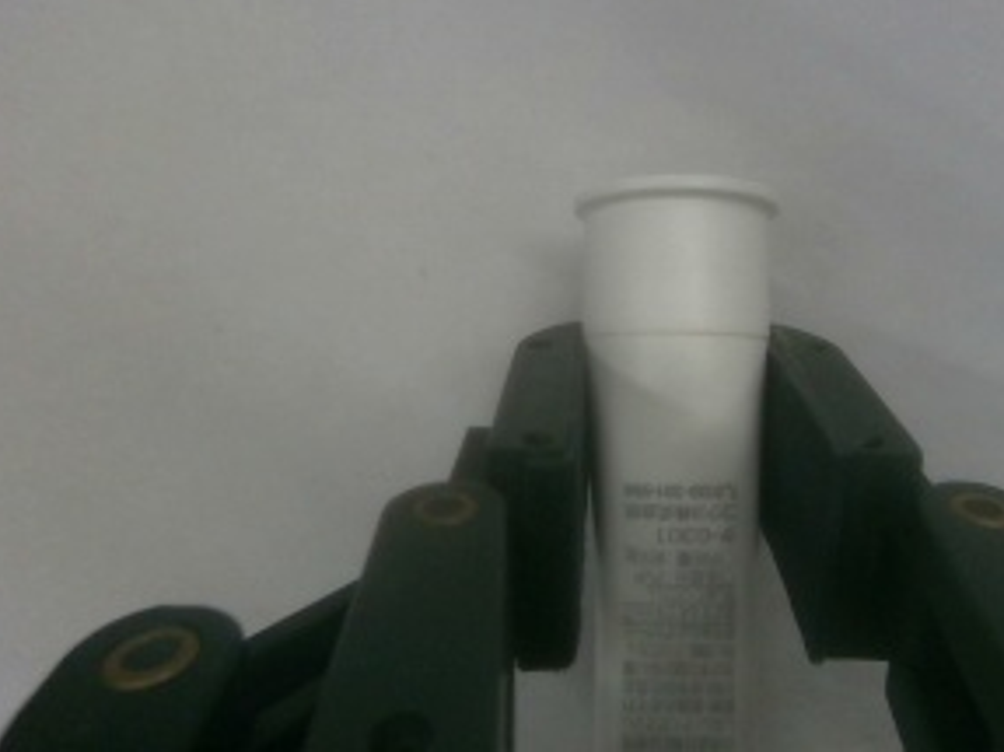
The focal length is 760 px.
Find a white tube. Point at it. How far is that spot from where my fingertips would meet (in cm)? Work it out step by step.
Where the fingertips would meet: at (664, 391), depth ≈ 11.2 cm
White tube: at (676, 372), depth ≈ 7.6 cm
Ahead = object depth - fingertip depth = 7.6 - 11.2 = -3.6 cm
Right of the fingertips ≈ -0.2 cm
Down from the fingertips ≈ -0.5 cm
Straight-line distance = √(ahead² + right² + down²) = √((-3.6)² + (-0.2)² + (-0.5)²) = 3.6 cm
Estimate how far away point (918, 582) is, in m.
0.067
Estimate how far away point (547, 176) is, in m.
0.120
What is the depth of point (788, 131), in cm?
11.9
